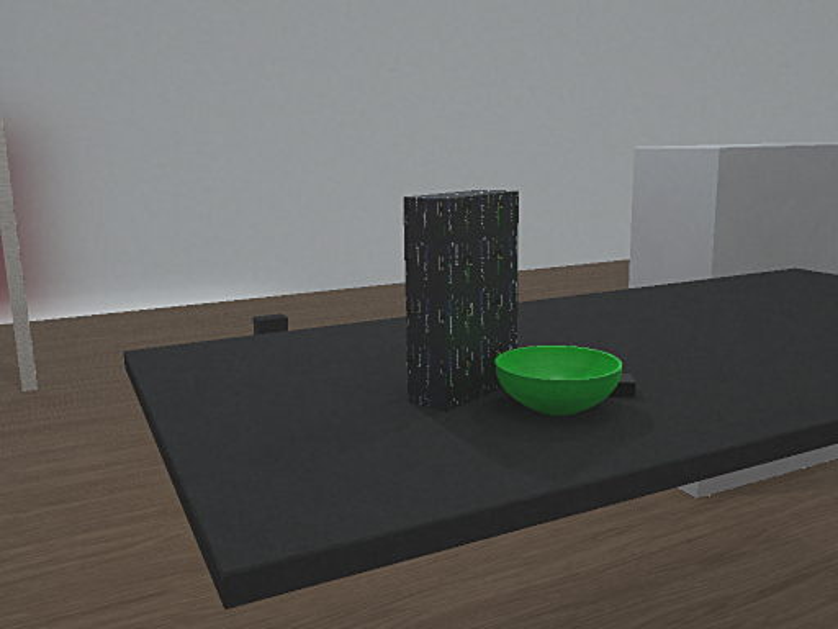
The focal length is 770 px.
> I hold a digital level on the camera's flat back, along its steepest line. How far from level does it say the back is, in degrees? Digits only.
77
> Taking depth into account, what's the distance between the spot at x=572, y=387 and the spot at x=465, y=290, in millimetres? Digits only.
166
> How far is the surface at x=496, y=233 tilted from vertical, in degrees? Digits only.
0
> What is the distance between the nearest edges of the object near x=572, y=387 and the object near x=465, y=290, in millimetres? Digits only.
20
